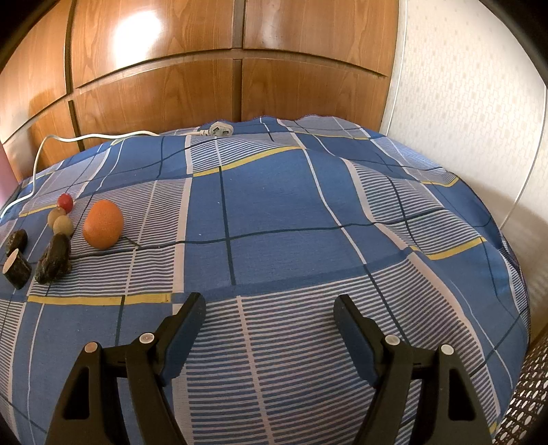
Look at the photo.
Q1. Estimate, in the real 3D scene, the distance from point (261, 313) to point (296, 121). Answer in centimeters.
A1. 42.1 cm

Q2. Tell me how far into the scene point (359, 94) sits, measured from the camera. Answer in centimeters.
A2. 39.4 cm

Q3. Quick one: depth of point (296, 121), in centimeters?
A3. 40.5 cm

